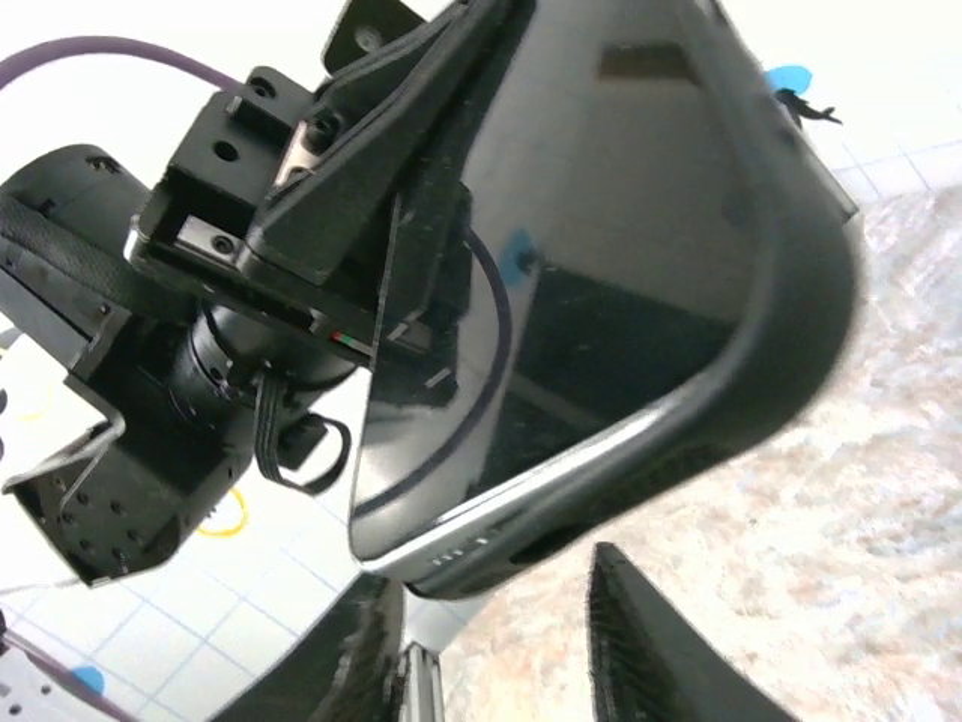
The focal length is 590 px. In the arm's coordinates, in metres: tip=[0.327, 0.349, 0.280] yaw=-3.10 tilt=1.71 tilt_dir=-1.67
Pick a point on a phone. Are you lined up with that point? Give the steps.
Phone: pixel (636, 312)
Where the gripper would land if lowered straight down: (499, 576)
Error right in the picture: about 0.043 m
Error up in the picture: about -0.032 m (measured parallel to the ground, though from here the point appears above the landing spot)
Picture right, in the arm's axes = (cos(yaw), sin(yaw)) = (cos(-3.10), sin(-3.10)) = (-0.999, -0.042)
Picture up, in the arm's axes = (-sin(yaw), cos(yaw)) = (0.042, -0.999)
Move = error right * picture right + error up * picture up = 0.043 * (-0.999, -0.042) + (-0.032) * (0.042, -0.999) = (-0.044, 0.030) m
New position = tip + move = (0.327, 0.349) + (-0.044, 0.030) = (0.283, 0.379) m
Distance to move = sqrt((-0.044)^2 + 0.030^2) = 0.053 m
Lined up (within 0.02 m)? 0.053 >= 0.02, so no
